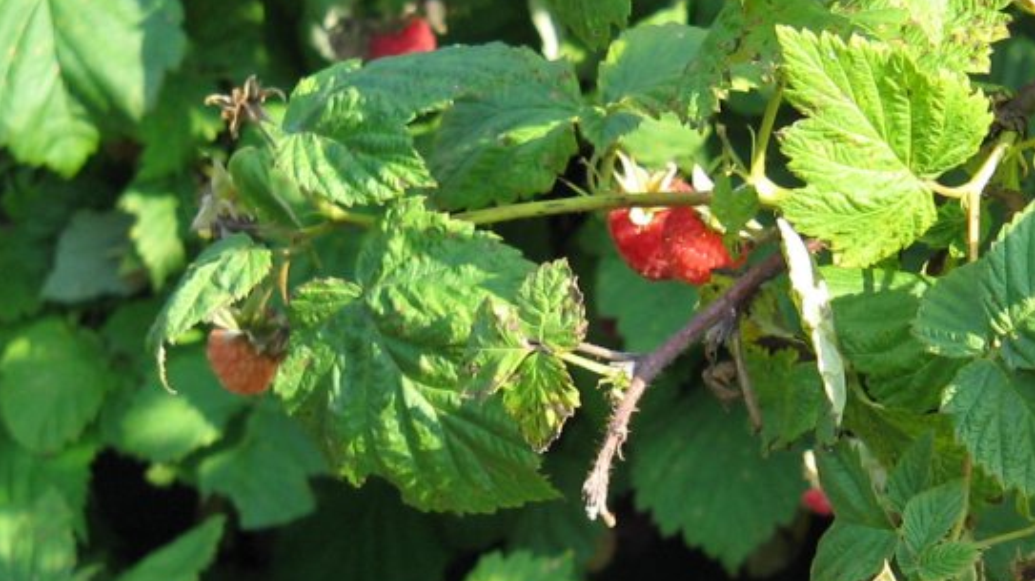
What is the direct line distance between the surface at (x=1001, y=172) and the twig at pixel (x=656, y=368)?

Approximately 9.5 centimeters

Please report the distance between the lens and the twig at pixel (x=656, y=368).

Approximately 53.0 centimeters

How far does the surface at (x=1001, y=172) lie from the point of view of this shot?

Approximately 58.3 centimeters

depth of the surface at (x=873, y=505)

Approximately 55.3 centimeters

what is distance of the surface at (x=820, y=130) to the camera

Approximately 53.2 centimeters

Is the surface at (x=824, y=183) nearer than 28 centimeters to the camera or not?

No

